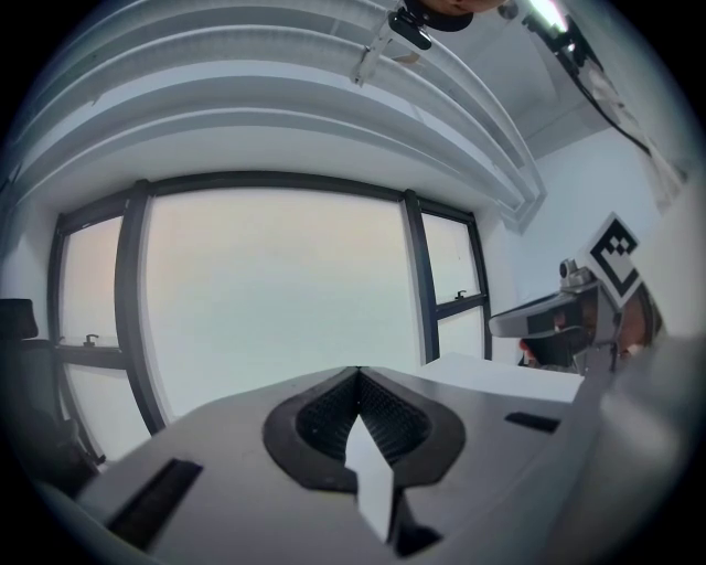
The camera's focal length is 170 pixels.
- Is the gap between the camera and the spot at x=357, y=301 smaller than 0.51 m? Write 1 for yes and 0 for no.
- 0
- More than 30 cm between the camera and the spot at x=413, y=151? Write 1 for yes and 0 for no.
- 1
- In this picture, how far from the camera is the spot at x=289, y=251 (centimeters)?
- Approximately 80.1 cm
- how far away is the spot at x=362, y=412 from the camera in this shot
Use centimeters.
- Approximately 9.7 cm
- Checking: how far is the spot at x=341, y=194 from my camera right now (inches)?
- Approximately 37.9 in
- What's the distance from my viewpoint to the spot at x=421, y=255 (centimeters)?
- Approximately 106.7 cm
